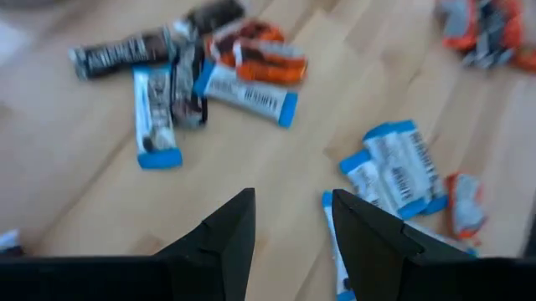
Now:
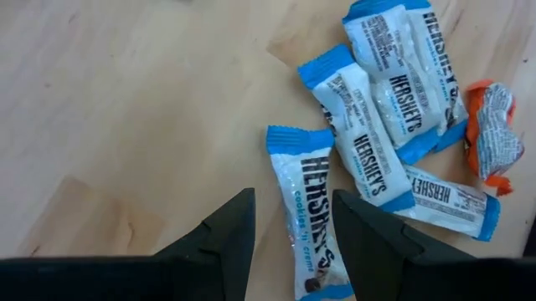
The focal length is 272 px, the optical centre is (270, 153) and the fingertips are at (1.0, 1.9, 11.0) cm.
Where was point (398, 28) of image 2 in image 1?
[394, 142]
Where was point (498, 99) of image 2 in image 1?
[465, 184]
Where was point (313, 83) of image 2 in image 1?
[347, 170]
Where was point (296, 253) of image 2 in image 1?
[337, 265]
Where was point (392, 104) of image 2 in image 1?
[393, 183]
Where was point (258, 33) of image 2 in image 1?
[317, 144]
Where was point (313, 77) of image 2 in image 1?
[347, 167]
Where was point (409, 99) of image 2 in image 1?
[404, 181]
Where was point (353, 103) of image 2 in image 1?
[369, 181]
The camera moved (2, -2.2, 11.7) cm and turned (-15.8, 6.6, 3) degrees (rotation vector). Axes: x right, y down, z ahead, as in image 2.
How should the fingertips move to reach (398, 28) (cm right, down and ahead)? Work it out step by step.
In image 1: (394, 142)
Lens distortion: small
With the camera's turn undone = (394, 142) rotated by (15.8, -6.6, -3) degrees = (360, 60)
Parallax in x = 360 - 398 = -38 px
Pixels from centre = 360 - 270 = 90 px
Depth = (focal length × move right - pixels from centre × move ahead) / parallax = (272 × 2 - 90 × 11.7) / (-38) = (544 - 1053) / (-38) = -509 / (-38) = 13.4 cm
Right of the camera = (x - centre x) × depth / focal length = (398 - 270) × 13.4 / 272 = 6.3 cm
Down from the camera = (y - centre y) × depth / focal length = (28 - 153) × 13.4 / 272 = -6.2 cm
Offset = (right, down, depth) - fingertips = (6.3, -6.2, 13.4) - (1.0, 1.9, 11.0) = (5.3, -8.1, 2.4) cm
Between the fingers? no
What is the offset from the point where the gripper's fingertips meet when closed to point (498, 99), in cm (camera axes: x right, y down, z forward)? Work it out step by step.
In image 1: (465, 184)
Lens distortion: small
With the camera's turn undone = (465, 184) rotated by (15.8, -6.6, -3) degrees = (422, 100)
Parallax in x = 422 - 498 = -76 px
Pixels from centre = 422 - 270 = 152 px
Depth = (focal length × move right - pixels from centre × move ahead) / parallax = (272 × 2 - 152 × 11.7) / (-76) = (544 - 1778.4) / (-76) = -1234.4 / (-76) = 16.2 cm
Right of the camera ≈ 13.8 cm
Down from the camera ≈ -3.2 cm
Offset = (right, down, depth) - fingertips = (13.8, -3.2, 16.2) - (1.0, 1.9, 11.0) = (12.8, -5.1, 5.2) cm
Between the fingers? no
